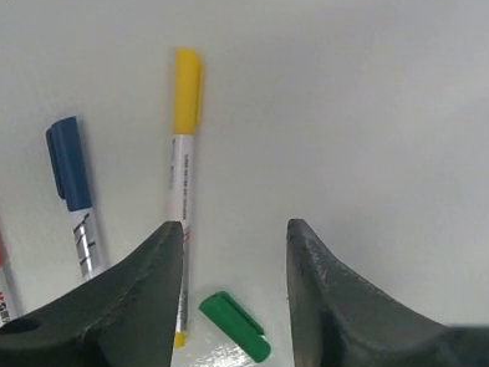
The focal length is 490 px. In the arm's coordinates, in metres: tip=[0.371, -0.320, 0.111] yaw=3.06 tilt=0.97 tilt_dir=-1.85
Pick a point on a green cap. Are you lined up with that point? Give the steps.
Green cap: at (225, 312)
Where the gripper would land if lowered vertically: (189, 219)
Gap right in the image ≈ 0.018 m
Gap up in the image ≈ -0.044 m
Image right, in the arm's axes = (cos(yaw), sin(yaw)) = (cos(3.06), sin(3.06)) = (-0.997, 0.082)
Image up, in the arm's axes = (-sin(yaw), cos(yaw)) = (-0.082, -0.997)
Move = gap right · image right + gap up · image up = 0.018 · (-0.997, 0.082) + (-0.044) · (-0.082, -0.997) = (-0.014, 0.045) m
Target = tip + move = (0.371, -0.320) + (-0.014, 0.045) = (0.357, -0.275) m
Distance to move = √((-0.014)² + 0.045²) = 0.047 m
Lined up (within 0.02 m)? 0.047 ≥ 0.02, so no
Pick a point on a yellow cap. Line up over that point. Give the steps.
Yellow cap: at (187, 60)
Where the gripper would land if lowered vertically: (189, 219)
Gap right in the image ≈ -0.004 m
Gap up in the image ≈ 0.076 m
Image right, in the arm's axes = (cos(yaw), sin(yaw)) = (cos(3.06), sin(3.06)) = (-0.997, 0.082)
Image up, in the arm's axes = (-sin(yaw), cos(yaw)) = (-0.082, -0.997)
Move = gap right · image right + gap up · image up = -0.004 · (-0.997, 0.082) + 0.076 · (-0.082, -0.997) = (-0.002, -0.076) m
Target = tip + move = (0.371, -0.320) + (-0.002, -0.076) = (0.369, -0.396) m
Distance to move = √((-0.002)² + (-0.076)²) = 0.076 m
Already lined up (within 0.02 m)? 0.076 ≥ 0.02, so no
